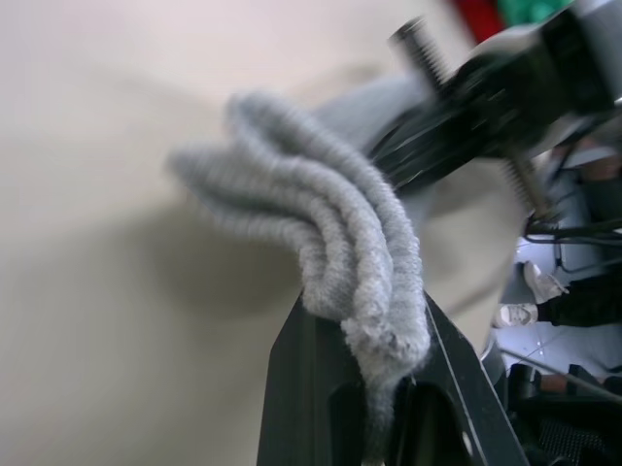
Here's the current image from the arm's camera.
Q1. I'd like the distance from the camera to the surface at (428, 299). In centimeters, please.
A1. I'd say 7 centimetres.

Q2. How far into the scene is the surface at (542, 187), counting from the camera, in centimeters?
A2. Around 16 centimetres.

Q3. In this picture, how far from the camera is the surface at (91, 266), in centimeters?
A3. It's 11 centimetres away.

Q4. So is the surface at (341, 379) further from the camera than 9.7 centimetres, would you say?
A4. nope

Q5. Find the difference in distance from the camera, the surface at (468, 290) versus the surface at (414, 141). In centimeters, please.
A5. My estimate is 8 centimetres.

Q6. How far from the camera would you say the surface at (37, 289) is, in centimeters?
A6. The depth is 11 centimetres.

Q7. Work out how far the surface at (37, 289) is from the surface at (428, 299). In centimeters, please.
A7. I get 10 centimetres.

